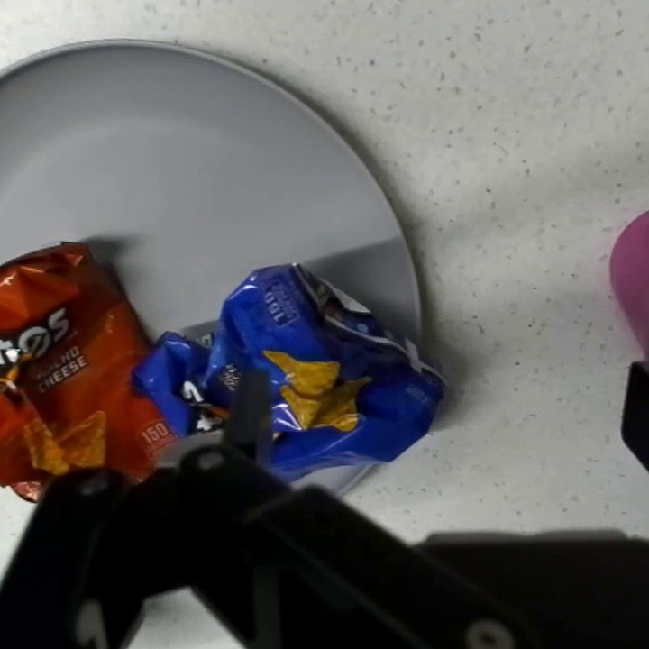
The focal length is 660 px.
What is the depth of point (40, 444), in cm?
32.8
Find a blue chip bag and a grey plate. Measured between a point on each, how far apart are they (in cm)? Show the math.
Blue chip bag: at (357, 386), depth ~ 29.4 cm
Grey plate: at (128, 147), depth ~ 31.1 cm
Gap in the image plane ~ 15.5 cm
Depth gap = 31.1 - 29.4 = 1.7 cm
Total distance = sqrt(gap in the image plane**2 + depth gap**2) = sqrt(15.5**2 + 1.7**2) = 15.6 cm
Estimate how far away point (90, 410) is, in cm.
32.4
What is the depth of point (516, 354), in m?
0.331
